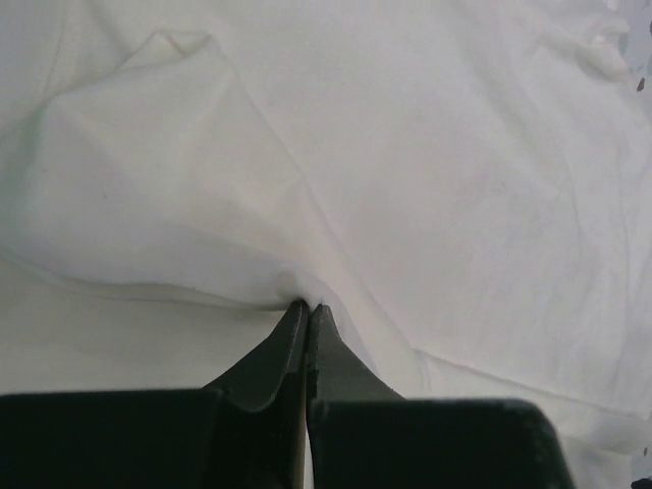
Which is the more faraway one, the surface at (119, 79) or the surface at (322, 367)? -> I think the surface at (119, 79).
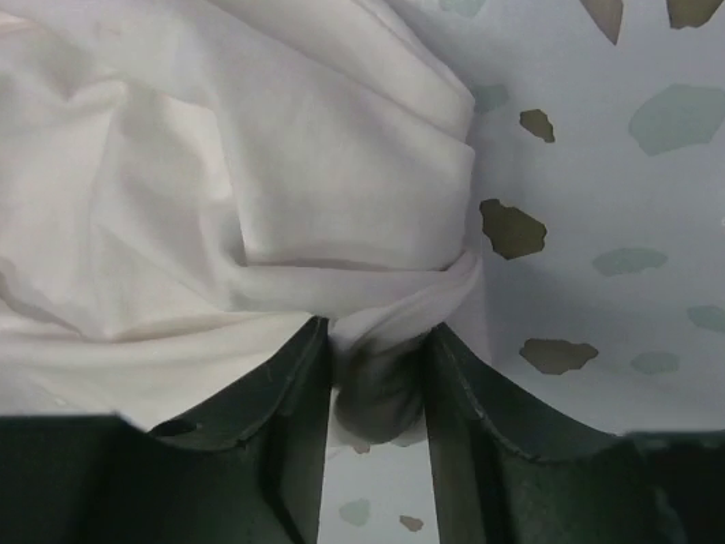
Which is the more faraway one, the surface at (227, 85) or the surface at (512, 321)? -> I think the surface at (512, 321).
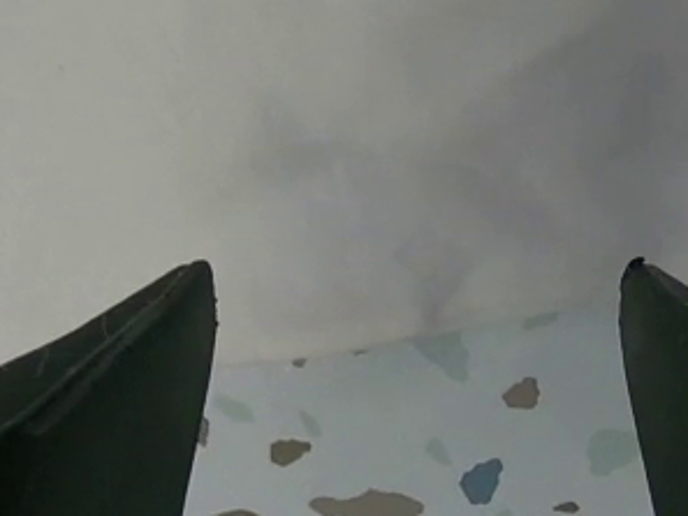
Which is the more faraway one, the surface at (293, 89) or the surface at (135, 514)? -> I think the surface at (293, 89).
